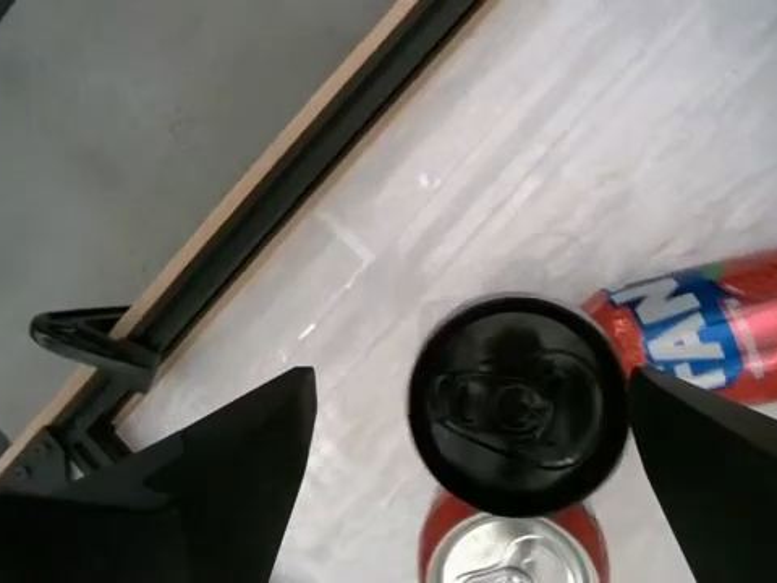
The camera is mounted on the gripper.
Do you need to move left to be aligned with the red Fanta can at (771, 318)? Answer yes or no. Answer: no
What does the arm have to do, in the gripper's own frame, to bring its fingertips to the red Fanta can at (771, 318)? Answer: right by 12.9 cm, down by 2.3 cm and forward by 9.4 cm
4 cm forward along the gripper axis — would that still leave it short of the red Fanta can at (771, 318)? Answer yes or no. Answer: yes
